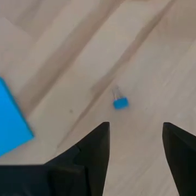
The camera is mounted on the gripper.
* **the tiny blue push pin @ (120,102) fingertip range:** 9.1cm
